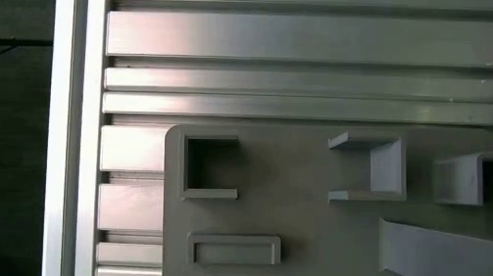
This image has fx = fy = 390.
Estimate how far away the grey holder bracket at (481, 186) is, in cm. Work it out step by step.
Physical size ≈ 2.9 cm
Endpoints: (481, 153), (481, 205)
Apparent size = 205 - 153 = 52 px
Distance from the camera = focal length · physical size / apparent size = 390 · 2.9 / 52 = 21.8 cm
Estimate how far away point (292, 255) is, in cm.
25.3
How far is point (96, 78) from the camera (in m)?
0.268
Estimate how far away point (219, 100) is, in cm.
26.5
